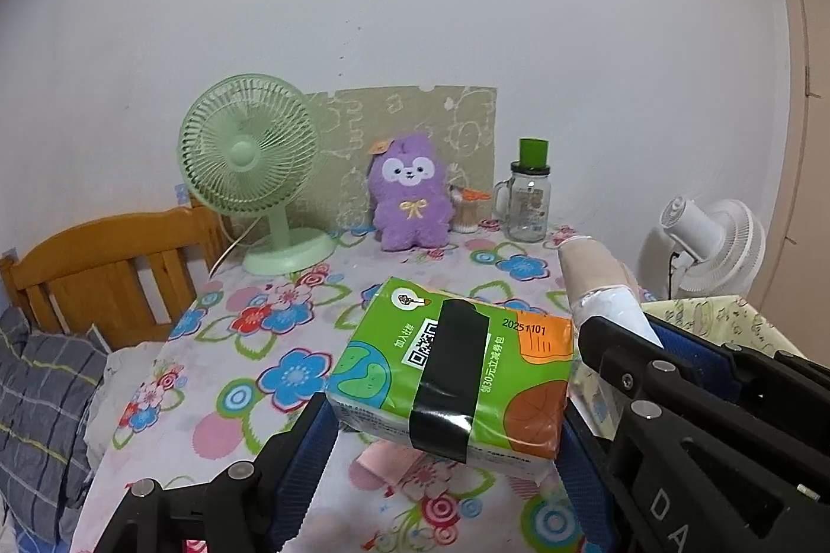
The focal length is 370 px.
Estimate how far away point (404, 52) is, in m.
0.566
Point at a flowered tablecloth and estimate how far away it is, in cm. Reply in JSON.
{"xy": [270, 328], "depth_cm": 43.1}
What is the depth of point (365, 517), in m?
0.230
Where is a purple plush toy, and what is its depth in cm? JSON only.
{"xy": [412, 198], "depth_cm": 59.8}
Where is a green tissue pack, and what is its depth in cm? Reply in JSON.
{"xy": [377, 364], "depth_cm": 10.9}
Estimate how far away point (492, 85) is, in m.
0.624
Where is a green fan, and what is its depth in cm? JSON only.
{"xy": [252, 151], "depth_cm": 41.2}
